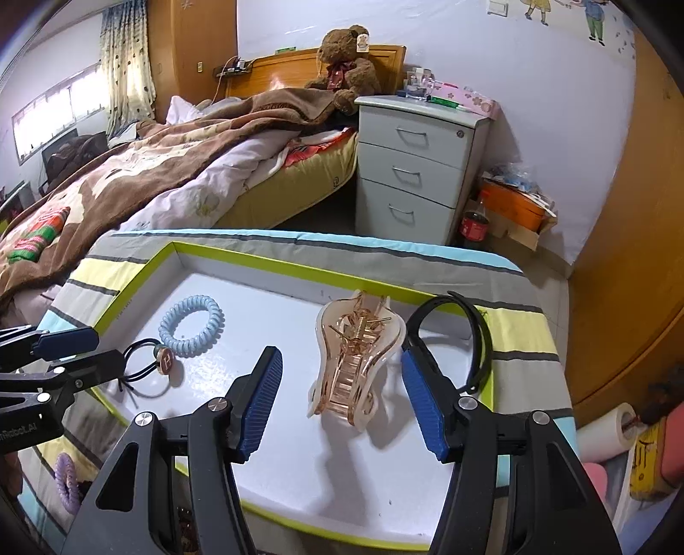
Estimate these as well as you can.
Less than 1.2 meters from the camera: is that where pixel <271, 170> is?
yep

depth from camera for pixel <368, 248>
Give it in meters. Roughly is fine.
0.25 meters, roughly.

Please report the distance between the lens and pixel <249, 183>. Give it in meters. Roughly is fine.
Somewhere near 0.64 meters.

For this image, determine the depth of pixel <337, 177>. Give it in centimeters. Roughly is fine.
That's 86 centimeters.

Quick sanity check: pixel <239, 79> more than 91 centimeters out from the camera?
yep

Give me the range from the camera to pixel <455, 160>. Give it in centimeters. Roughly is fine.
67 centimeters from the camera.

